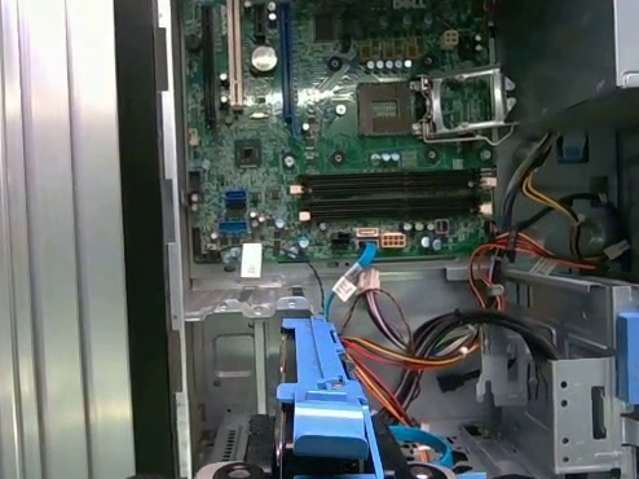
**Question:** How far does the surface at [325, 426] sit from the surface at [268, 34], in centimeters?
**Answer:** 35.3 cm

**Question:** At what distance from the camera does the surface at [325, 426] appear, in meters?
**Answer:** 0.116 m

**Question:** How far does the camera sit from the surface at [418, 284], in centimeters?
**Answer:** 42.6 cm

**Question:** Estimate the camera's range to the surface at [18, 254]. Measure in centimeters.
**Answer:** 41.0 cm

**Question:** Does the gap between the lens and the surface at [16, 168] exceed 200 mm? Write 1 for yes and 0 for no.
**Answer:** 1

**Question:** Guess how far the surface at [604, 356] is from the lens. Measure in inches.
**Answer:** 11.1 in

